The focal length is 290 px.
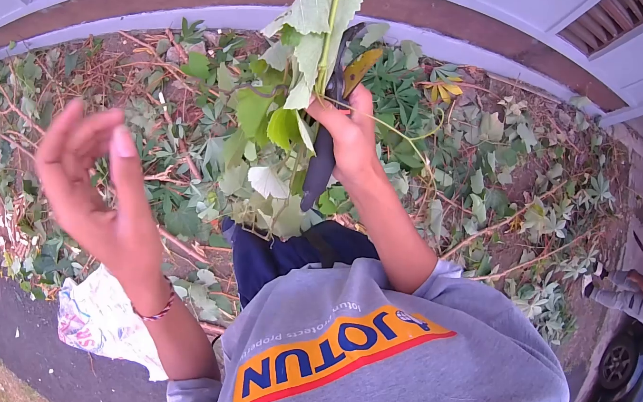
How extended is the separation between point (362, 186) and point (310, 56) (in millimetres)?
140

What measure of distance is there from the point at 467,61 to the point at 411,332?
1.630m

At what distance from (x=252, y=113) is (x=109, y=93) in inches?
62.67

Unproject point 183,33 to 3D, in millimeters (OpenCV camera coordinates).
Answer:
(-706, -895, 1238)

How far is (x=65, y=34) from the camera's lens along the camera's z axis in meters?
1.059

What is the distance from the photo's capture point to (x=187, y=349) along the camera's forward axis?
0.873ft

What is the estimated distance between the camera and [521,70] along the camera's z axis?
1282 millimetres

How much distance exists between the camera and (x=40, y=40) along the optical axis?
1034 mm

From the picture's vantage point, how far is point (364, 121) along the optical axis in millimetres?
270

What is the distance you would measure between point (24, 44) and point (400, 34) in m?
2.488

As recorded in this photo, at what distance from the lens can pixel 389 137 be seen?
132.4 cm

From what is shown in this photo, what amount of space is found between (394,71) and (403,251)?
127.6 centimetres

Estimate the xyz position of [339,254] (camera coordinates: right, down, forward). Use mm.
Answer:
(30, 88, 473)

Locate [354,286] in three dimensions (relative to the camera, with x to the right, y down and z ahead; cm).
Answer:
(4.1, 10.1, 33.7)

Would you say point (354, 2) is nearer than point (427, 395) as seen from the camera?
No

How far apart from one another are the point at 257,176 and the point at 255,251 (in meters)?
0.324

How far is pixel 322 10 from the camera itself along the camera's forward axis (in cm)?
19.2

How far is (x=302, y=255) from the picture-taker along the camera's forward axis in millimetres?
531

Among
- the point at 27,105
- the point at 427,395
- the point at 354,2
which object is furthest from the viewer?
the point at 27,105

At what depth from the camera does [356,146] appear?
262mm

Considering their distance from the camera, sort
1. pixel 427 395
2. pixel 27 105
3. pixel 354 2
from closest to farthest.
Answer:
pixel 427 395
pixel 354 2
pixel 27 105

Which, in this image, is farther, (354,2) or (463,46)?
(463,46)
